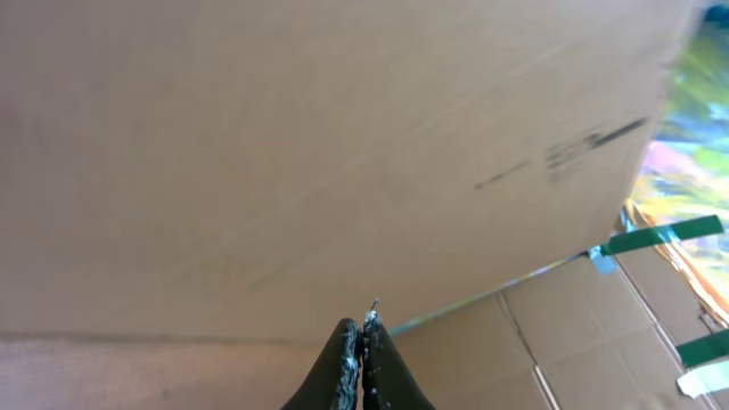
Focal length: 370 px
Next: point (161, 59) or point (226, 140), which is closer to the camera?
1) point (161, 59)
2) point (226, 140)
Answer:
1)
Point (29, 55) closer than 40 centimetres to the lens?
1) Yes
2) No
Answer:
1)
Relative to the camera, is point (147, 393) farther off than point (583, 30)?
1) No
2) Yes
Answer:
2)
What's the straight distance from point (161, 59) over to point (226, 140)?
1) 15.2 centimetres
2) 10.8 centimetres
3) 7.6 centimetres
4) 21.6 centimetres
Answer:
3)
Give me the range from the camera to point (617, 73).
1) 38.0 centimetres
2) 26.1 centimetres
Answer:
1)
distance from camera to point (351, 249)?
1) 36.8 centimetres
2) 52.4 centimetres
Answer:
2)
